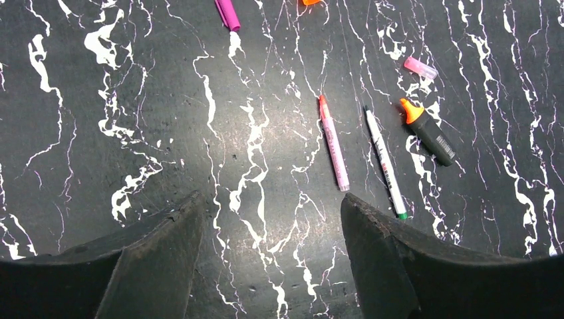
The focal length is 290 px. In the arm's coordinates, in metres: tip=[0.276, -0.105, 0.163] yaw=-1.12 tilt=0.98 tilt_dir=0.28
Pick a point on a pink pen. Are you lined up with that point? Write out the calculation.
Pink pen: pixel (333, 143)
Spot straight below the gripper: (239, 191)
Error right in the picture ≈ 0.098 m
Error up in the picture ≈ 0.051 m
Picture right, in the arm's axes = (cos(yaw), sin(yaw)) = (cos(-1.12), sin(-1.12)) = (0.436, -0.900)
Picture up, in the arm's axes = (-sin(yaw), cos(yaw)) = (0.900, 0.436)
Move = error right × picture right + error up × picture up = 0.098 × (0.436, -0.900) + 0.051 × (0.900, 0.436) = (0.089, -0.066) m
Target = tip + move = (0.276, -0.105) + (0.089, -0.066) = (0.365, -0.171) m
Length of the move = √(0.089² + (-0.066)²) = 0.111 m
Lined up (within 0.02 m)? 0.111 ≥ 0.02, so no
